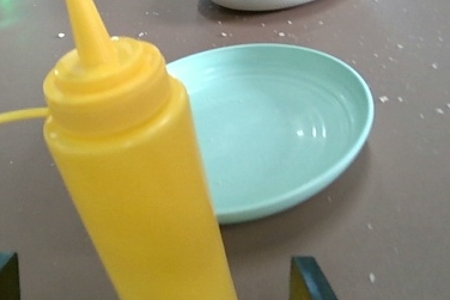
Poking the yellow squeeze bottle @ [119, 132] so it moves toward the image's vertical centre line: left or right side?
1: right
2: left
=> 2
If the camera pans left, will the yellow squeeze bottle @ [119, 132] drift toward the middle of the frame?
1: no
2: yes
=> 2
